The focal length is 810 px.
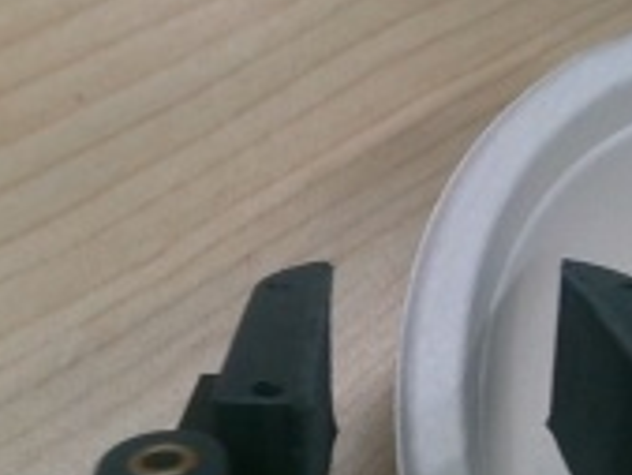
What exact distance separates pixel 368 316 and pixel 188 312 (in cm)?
3.1

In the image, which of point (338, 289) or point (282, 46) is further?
point (282, 46)

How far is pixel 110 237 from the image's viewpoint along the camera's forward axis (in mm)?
146

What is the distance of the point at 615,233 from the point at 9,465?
102 mm

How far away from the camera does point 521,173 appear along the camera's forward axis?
0.336 feet

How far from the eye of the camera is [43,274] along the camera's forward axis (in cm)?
14.1

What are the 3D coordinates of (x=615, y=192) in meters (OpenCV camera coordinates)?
(0.047, -0.007, 0.124)

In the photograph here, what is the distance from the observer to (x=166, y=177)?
15.3cm

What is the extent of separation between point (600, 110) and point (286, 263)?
0.061 meters

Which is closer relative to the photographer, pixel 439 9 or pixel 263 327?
pixel 263 327

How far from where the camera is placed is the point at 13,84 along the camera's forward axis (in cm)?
16.1

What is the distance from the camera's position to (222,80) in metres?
0.166

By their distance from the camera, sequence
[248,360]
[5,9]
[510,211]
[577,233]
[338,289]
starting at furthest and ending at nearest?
[5,9], [338,289], [577,233], [510,211], [248,360]

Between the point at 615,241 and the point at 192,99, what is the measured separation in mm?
85

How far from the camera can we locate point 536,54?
0.179m

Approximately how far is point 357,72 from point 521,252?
2.98 inches

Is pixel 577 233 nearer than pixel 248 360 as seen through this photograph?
No

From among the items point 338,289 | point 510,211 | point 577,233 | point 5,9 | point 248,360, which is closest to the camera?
point 248,360

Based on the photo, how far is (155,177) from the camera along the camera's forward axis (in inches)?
6.03

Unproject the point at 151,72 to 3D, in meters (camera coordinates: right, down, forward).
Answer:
(-0.032, -0.032, 0.166)

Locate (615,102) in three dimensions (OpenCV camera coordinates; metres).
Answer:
(0.043, -0.019, 0.114)

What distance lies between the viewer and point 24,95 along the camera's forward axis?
160 millimetres

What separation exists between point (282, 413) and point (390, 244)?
0.272 feet
